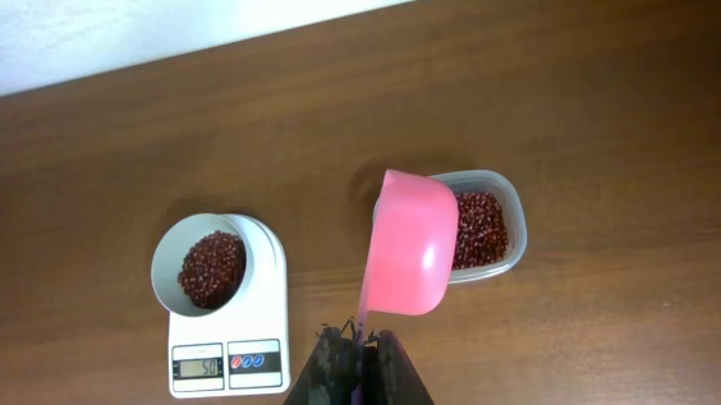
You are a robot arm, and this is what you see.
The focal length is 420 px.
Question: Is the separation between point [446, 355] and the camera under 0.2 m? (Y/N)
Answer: N

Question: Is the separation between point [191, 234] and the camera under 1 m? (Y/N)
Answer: Y

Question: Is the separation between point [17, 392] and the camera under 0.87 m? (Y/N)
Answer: Y

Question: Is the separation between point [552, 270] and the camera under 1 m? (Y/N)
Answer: Y

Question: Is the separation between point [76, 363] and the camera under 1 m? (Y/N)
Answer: Y

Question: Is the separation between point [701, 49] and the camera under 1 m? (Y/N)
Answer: Y

